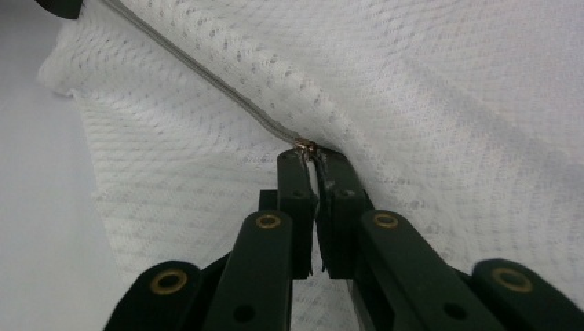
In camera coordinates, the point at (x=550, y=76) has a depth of 11.6 cm.
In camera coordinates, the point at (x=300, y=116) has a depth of 10.2 cm.
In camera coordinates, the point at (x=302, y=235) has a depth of 7.8 cm.
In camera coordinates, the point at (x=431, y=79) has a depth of 12.6 cm.
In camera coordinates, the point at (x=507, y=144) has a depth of 11.1 cm.
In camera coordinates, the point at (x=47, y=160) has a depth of 16.4 cm.
